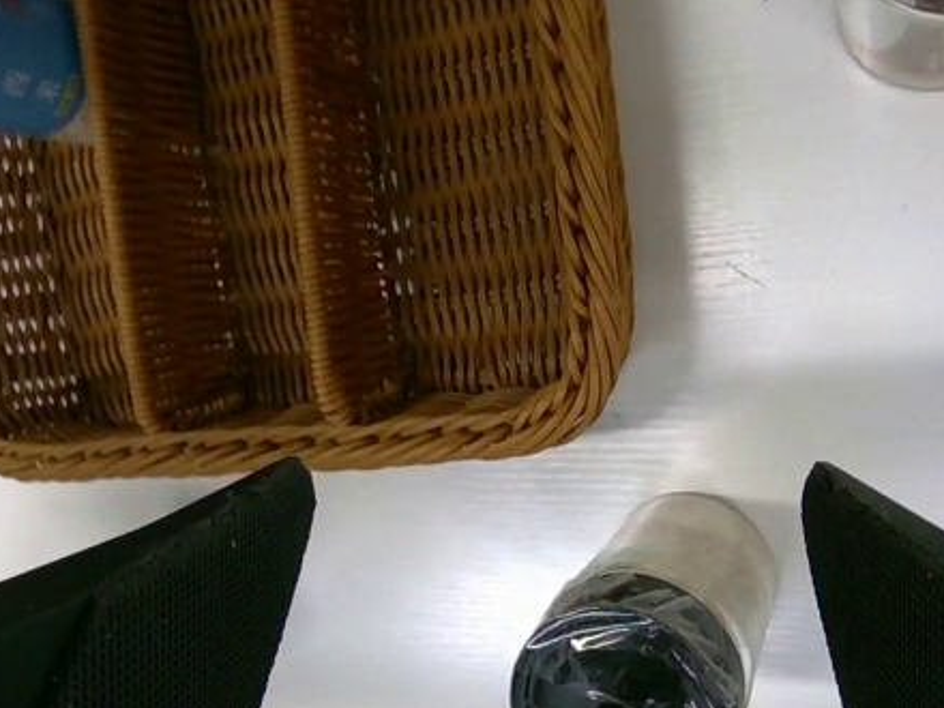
Query: Must the jaws be moved left so they line up with the bottle seen at <633, 676>?
Result: No
